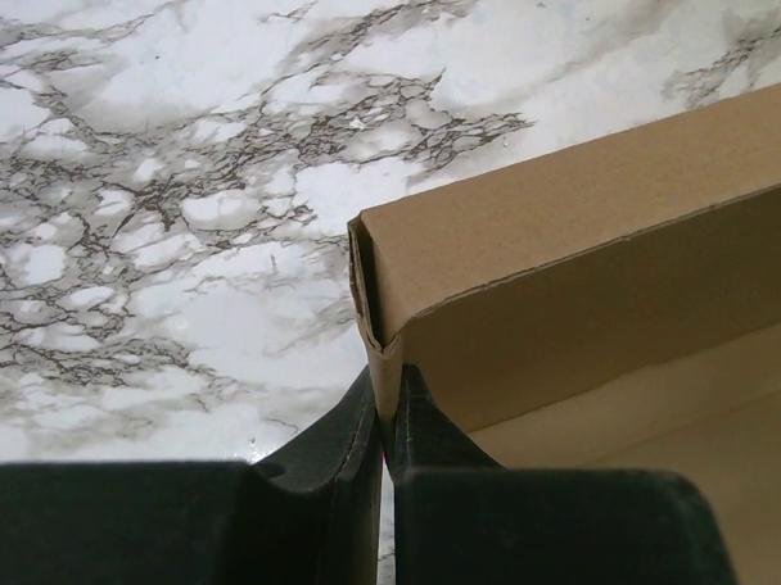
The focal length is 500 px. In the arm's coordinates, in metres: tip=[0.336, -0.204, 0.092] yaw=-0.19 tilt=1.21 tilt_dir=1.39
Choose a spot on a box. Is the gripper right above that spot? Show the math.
Box: pixel (558, 349)
Where the gripper would land: (404, 413)
Gap right in the picture: about 0.058 m
Gap up in the picture: about 0.017 m
Picture right, in the arm's axes = (cos(yaw), sin(yaw)) = (cos(-0.19), sin(-0.19)) = (0.982, -0.189)
Picture up, in the arm's axes = (-sin(yaw), cos(yaw)) = (0.189, 0.982)
Move = gap right * picture right + gap up * picture up = 0.058 * (0.982, -0.189) + 0.017 * (0.189, 0.982) = (0.060, 0.006) m
Goal = tip + move = (0.336, -0.204) + (0.060, 0.006) = (0.396, -0.198) m
Length of the move = sqrt(0.060^2 + 0.006^2) = 0.060 m
Lined up (within 0.02 m)? 0.060 >= 0.02, so no
